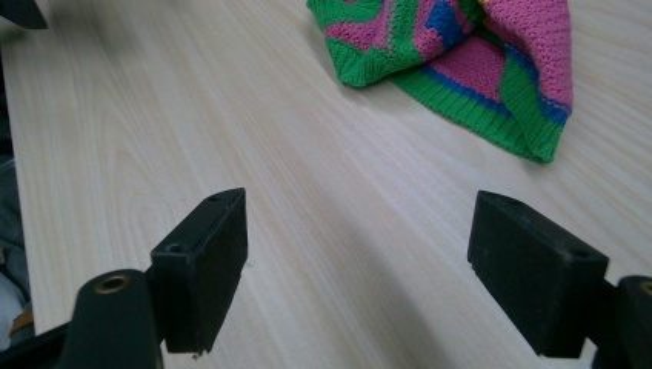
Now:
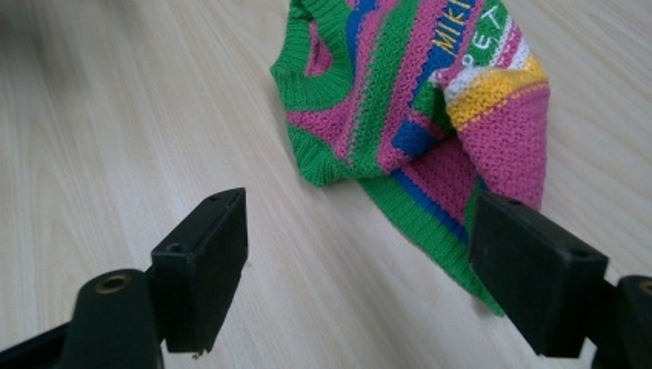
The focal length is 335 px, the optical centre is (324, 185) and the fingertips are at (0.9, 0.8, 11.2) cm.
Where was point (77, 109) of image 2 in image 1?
[134, 67]
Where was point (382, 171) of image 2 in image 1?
[419, 53]
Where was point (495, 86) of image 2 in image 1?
out of view
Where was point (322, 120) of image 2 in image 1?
[358, 30]
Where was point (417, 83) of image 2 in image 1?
out of view
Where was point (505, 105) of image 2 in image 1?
out of view
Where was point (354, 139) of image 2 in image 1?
[391, 29]
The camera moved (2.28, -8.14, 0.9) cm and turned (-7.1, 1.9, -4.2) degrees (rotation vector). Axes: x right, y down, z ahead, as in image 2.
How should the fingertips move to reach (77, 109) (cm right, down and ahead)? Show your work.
Same point in image 1: (134, 67)
Lens distortion: small
Without the rotation = (134, 67) rotated by (7.1, -1.9, 4.2) degrees = (119, 0)
Shift in y = 0 − 109 = -109 px
Pixels from centre = 0 − 185 = -185 px
Depth = (focal length × move down − pixels from centre × move ahead) / shift = (335 × (-8.14) − (-185) × 0.9) / (-109) = (-2726.9 − (-166.5)) / (-109) = -2560.4 / (-109) = 23.5 cm
Right of the camera ≈ -17.5 cm
Down from the camera ≈ -5.4 cm
From the fingertips = (right, down, depth) − fingertips = (-17.5, -5.4, 23.5) − (0.9, 0.8, 11.2) = (-18.4, -6.2, 12.3) cm
Would closing now pinch that exact spot? no
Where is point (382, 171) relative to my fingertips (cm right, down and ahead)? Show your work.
Same point in image 1: (419, 53)
Lens distortion: small
Without the rotation = (419, 53) rotated by (7.1, -1.9, 4.2) degrees = (424, 11)
Shift in y = 11 − 171 = -160 px
Pixels from centre = 11 − 185 = -174 px
Depth = (focal length × move down − pixels from centre × move ahead) / shift = (335 × (-8.14) − (-174) × 0.9) / (-160) = (-2726.9 − (-156.6)) / (-160) = -2570.3 / (-160) = 16.1 cm
Right of the camera = (x − centre x) × depth / focal length = (382 − 324) × 16.1 / 335 = 2.8 cm
Down from the camera = (y − centre y) × depth / focal length = (171 − 185) × 16.1 / 335 = -0.7 cm
From the fingertips = (right, down, depth) − fingertips = (2.8, -0.7, 16.1) − (0.9, 0.8, 11.2) = (1.9, -1.5, 4.9) cm
Would closing now pinch that exact spot? no
